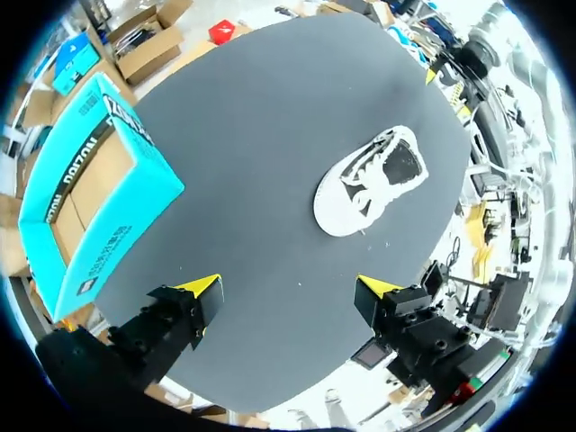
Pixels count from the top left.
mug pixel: Not in view.
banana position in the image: No banana in view.
shoe (x, y): (369, 180)
depth at the surface at (283, 343): 28.5 centimetres.
